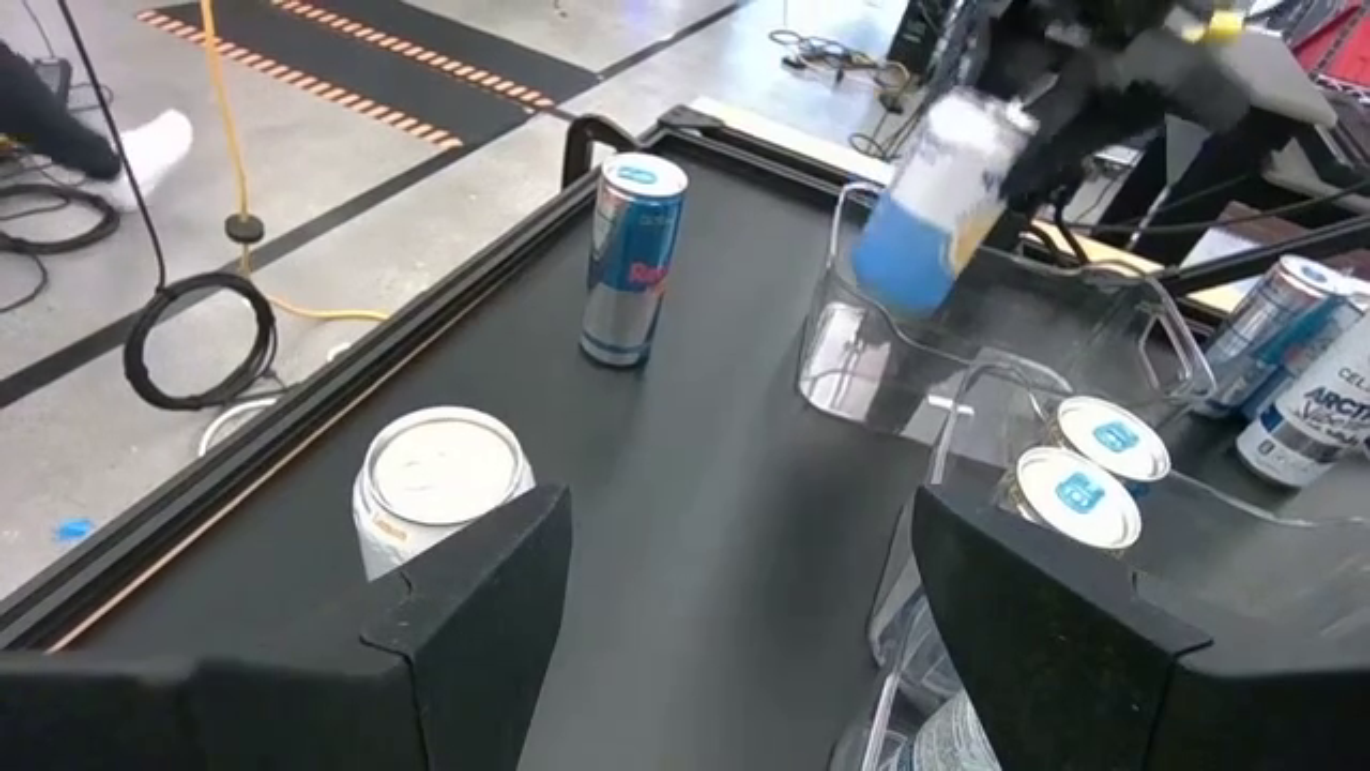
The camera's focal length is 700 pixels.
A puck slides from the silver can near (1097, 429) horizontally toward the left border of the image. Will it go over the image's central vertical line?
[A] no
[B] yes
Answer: B
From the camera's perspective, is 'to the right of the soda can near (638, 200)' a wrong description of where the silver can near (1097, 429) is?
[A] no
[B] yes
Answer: A
